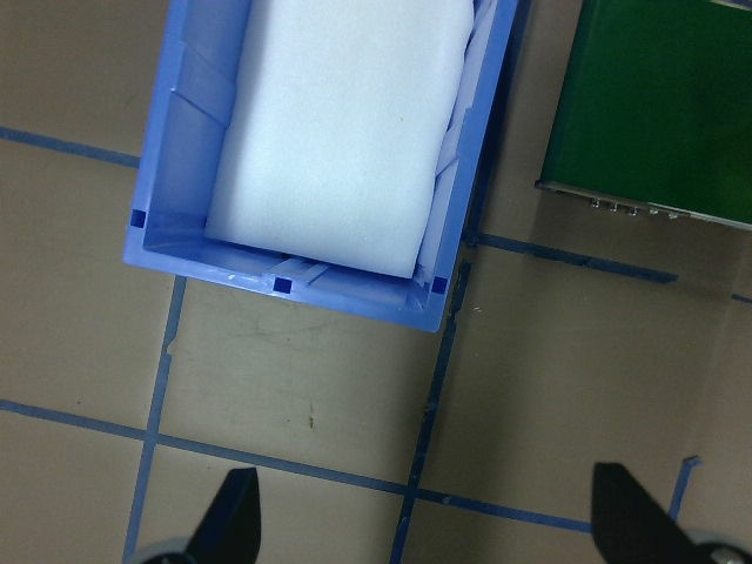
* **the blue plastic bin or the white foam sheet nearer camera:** The blue plastic bin
